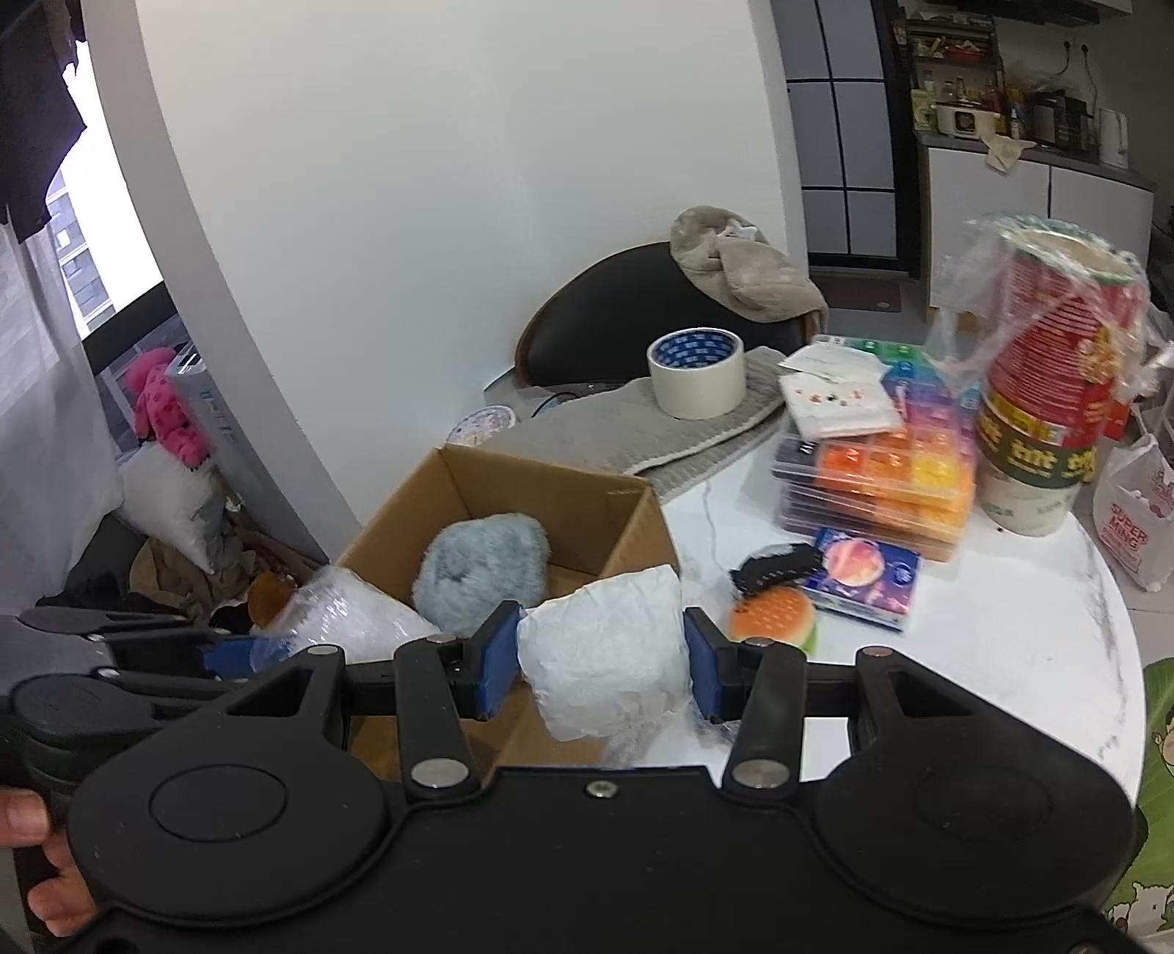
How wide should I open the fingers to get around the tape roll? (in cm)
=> 8.3 centimeters
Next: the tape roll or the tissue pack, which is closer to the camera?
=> the tissue pack
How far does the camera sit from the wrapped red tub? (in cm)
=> 23.3 centimeters
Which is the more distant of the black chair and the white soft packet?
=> the black chair
